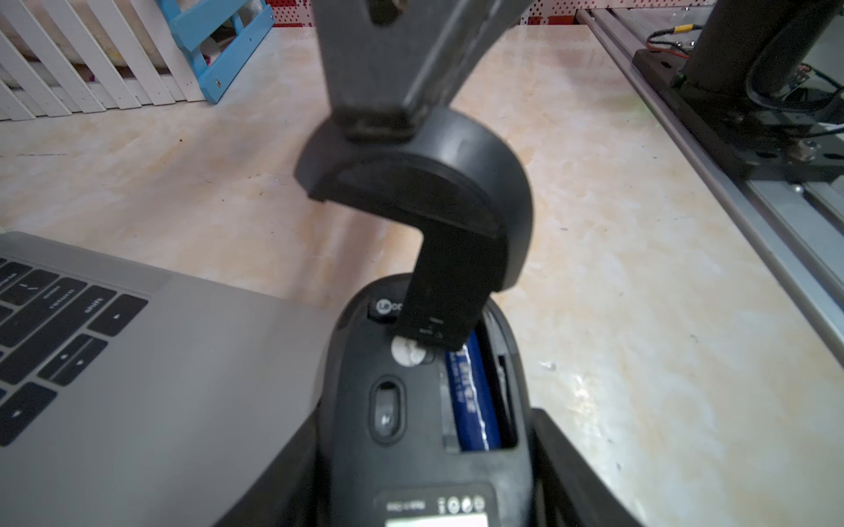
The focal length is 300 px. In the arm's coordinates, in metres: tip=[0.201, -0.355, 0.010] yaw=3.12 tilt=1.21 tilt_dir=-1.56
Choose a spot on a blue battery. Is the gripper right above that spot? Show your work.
Blue battery: pixel (476, 421)
Going straight down, the gripper lands at: (426, 428)
Error right in the image ≈ 0.013 m
Error up in the image ≈ -0.005 m, ignoring height (the point only appears above the landing spot because of the viewpoint)
Image right, in the arm's axes = (cos(yaw), sin(yaw)) = (cos(3.12), sin(3.12)) = (-1.000, 0.022)
Image up, in the arm's axes = (-sin(yaw), cos(yaw)) = (-0.022, -1.000)
Move = error right × image right + error up × image up = 0.013 × (-1.000, 0.022) + (-0.005) × (-0.022, -1.000) = (-0.013, 0.005) m
Goal = tip + move = (0.201, -0.355) + (-0.013, 0.005) = (0.188, -0.350) m
Length of the move = √((-0.013)² + 0.005²) = 0.014 m
Lined up (within 0.02 m)? 0.014 < 0.02, so yes
